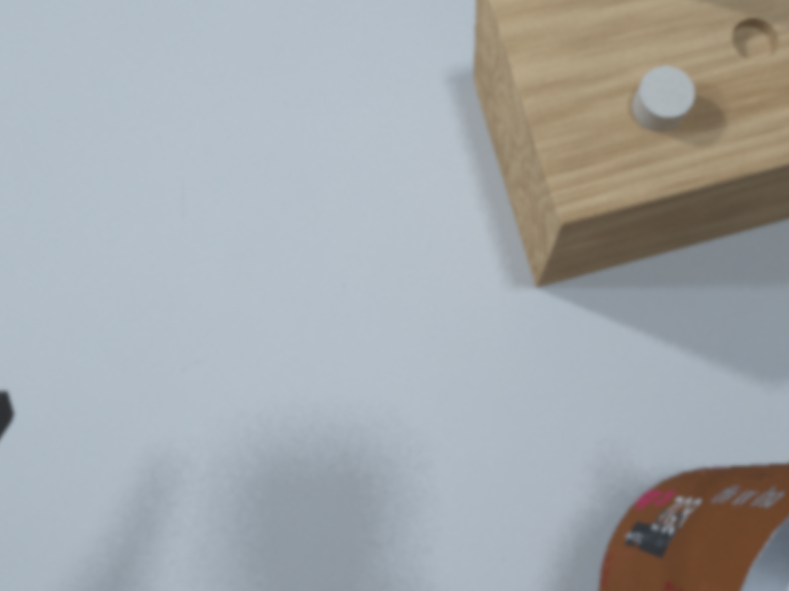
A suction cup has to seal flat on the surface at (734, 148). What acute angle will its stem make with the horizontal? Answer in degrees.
90

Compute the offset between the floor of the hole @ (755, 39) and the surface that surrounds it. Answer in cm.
0.4

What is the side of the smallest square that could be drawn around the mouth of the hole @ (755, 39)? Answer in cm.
1.1

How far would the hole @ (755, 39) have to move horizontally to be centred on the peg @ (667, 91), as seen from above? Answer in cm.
2.8

